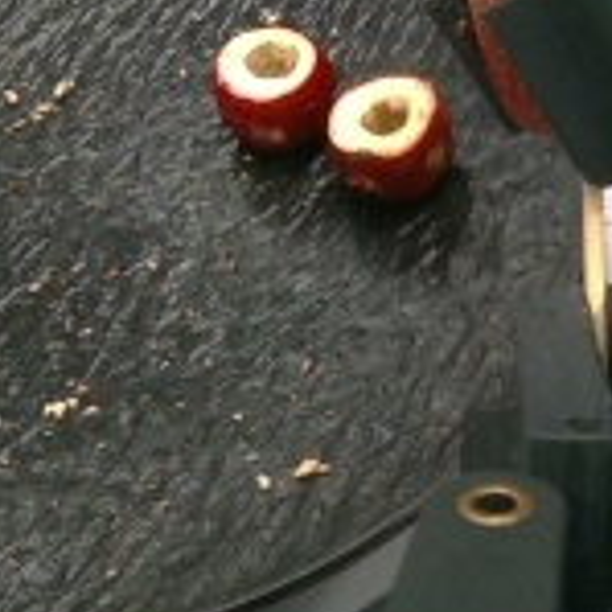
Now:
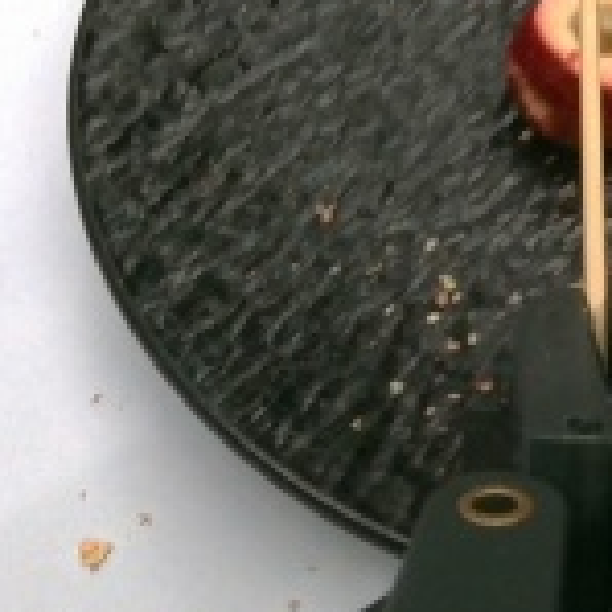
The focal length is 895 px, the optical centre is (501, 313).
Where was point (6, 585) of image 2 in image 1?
out of view
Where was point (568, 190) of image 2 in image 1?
[70, 327]
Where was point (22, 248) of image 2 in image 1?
out of view
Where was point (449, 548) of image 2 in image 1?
on the gripper
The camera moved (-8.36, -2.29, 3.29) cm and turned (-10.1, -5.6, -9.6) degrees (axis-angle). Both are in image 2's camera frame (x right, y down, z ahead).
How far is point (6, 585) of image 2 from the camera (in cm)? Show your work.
Same point in image 1: out of view, so can't triangulate
Depth by eye ≈ 13.8 cm
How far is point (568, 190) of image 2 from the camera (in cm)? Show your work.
Same point in image 1: (70, 327)
Lens distortion: small
Without the rotation = (70, 327) rotated by (10.1, 5.6, 9.6) degrees = (183, 107)
Shift in x = 183 − 568 = -385 px
Pixels from centre = 183 − 501 = -318 px
Depth = (focal length × move right − pixels from centre × move ahead) ÷ shift = (895 × (-8.36) − (-318) × 3.29) ÷ (-385) = (-7482.2 − (-1046.22)) ÷ (-385) = -6435.98 ÷ (-385) = 16.7 cm
